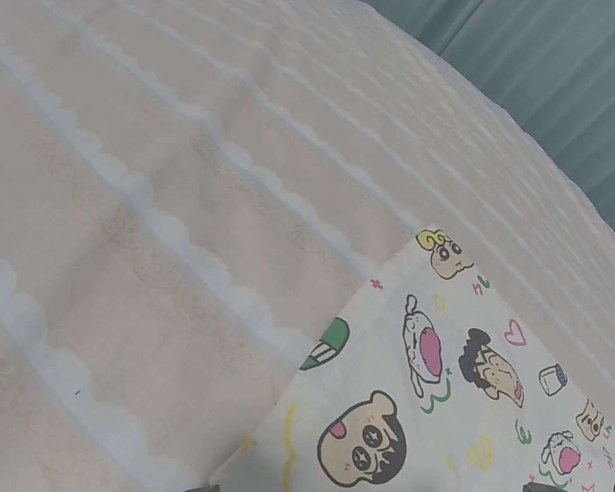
3D dist the spot at (348, 173) to the spot at (116, 380) ... 8 inches
3D distance between the spot at (428, 61) and the spot at (507, 408) ... 33 inches
est. distance the spot at (338, 257) to the spot at (505, 123) ... 33 inches
sensor-to-spot at (338, 257) distance ... 8 inches
the spot at (116, 380) z-depth ... 4 inches
depth reading for the spot at (348, 173) ... 10 inches
the spot at (428, 61) distance from viewpoint ... 30 inches
distance camera to the spot at (163, 276) ... 6 inches
